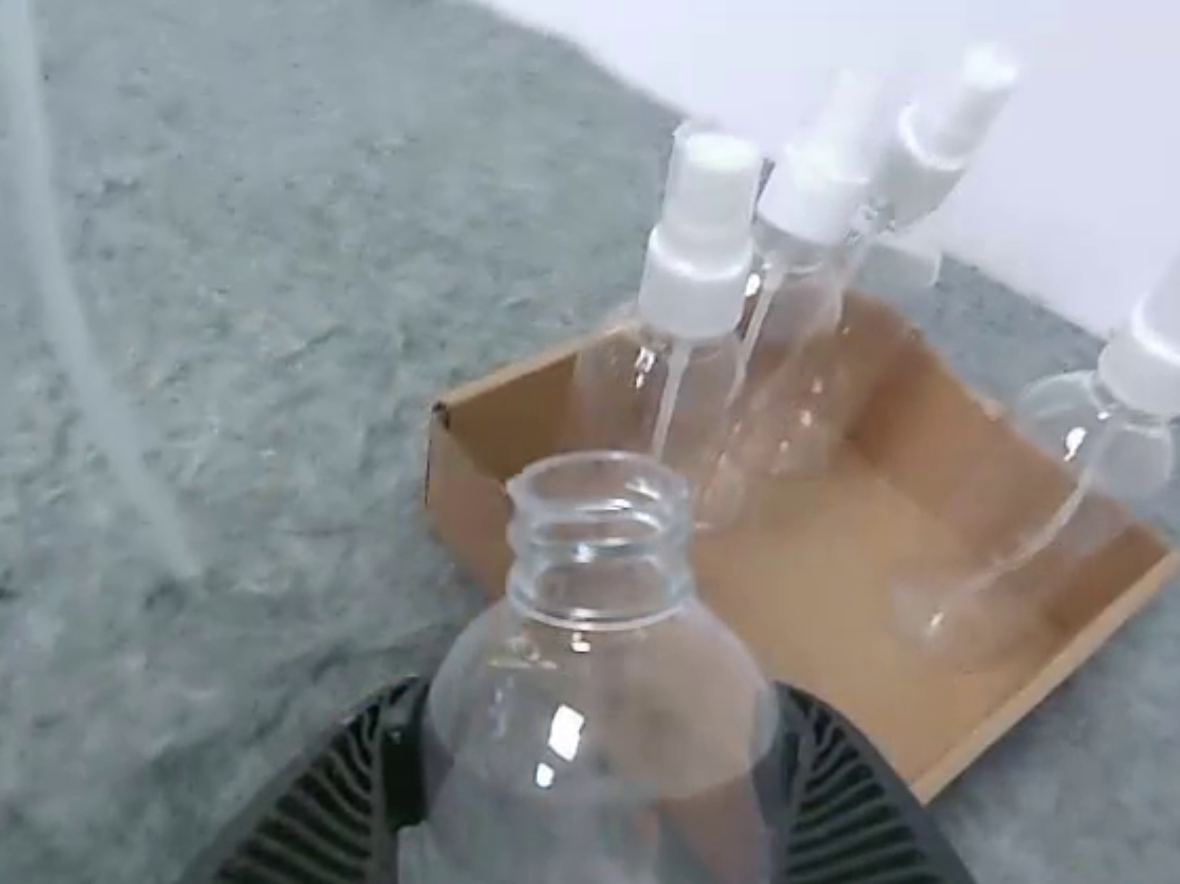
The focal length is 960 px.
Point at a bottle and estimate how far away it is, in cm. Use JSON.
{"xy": [601, 720], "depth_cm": 11.3}
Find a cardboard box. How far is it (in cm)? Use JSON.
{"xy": [794, 576], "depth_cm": 28.1}
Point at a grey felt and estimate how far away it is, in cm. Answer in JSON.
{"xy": [343, 206], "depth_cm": 34.8}
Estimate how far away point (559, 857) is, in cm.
11.2
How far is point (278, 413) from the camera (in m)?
0.29
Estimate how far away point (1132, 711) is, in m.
0.27
